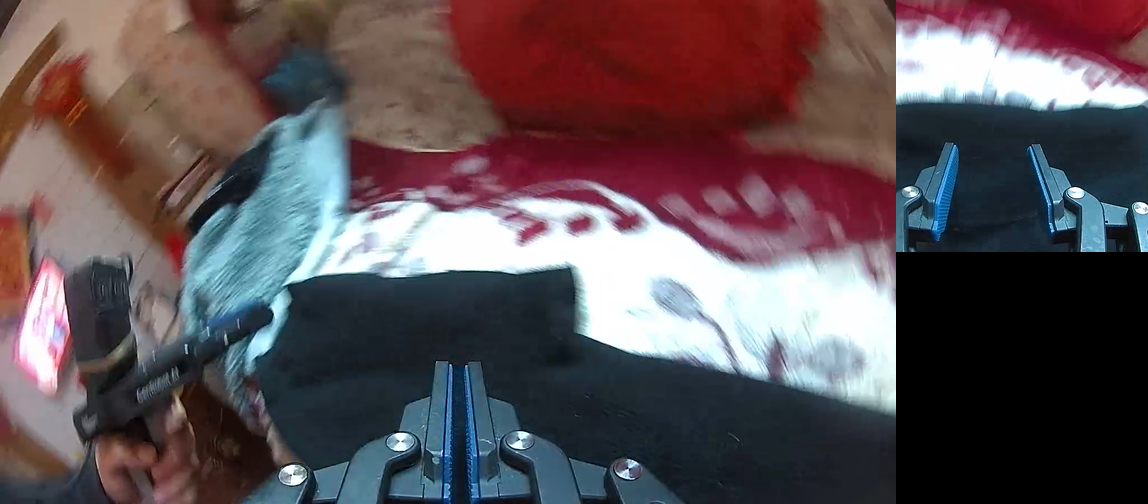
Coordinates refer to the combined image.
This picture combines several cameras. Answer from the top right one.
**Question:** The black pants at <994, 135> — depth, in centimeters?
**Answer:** 15.4

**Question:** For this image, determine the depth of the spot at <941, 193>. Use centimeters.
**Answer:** 8.1

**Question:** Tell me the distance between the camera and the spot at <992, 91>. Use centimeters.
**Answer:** 21.0

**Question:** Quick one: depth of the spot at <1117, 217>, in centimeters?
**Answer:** 7.8

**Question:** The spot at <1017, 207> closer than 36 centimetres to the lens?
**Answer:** Yes.

